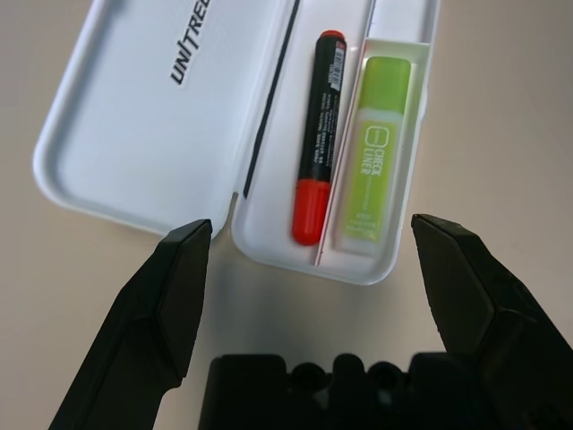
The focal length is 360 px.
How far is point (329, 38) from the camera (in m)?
0.204
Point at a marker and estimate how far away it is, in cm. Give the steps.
Location: (313, 184)
Endpoints: (303, 135), (334, 139)
Apparent span = √((334 − 303)² + (139 − 135)²) = 31 px
True span ≈ 1.6 cm
Depth = focal length × true span ÷ apparent span = 360 × 1.6 ÷ 31 = 18.6 cm
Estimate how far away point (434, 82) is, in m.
0.206
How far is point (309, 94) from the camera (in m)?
0.211
